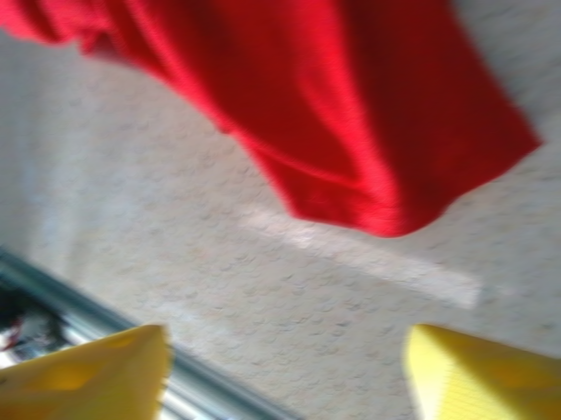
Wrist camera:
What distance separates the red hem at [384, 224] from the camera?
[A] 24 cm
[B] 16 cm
B
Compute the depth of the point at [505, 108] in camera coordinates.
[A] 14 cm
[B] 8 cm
A
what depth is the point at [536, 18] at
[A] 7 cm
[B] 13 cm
B
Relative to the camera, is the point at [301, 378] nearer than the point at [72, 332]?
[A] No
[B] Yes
B
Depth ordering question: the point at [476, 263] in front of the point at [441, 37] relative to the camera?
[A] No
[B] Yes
A
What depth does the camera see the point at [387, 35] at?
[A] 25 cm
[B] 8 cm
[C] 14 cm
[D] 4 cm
C
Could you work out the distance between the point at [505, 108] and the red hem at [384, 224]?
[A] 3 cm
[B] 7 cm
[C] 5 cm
B
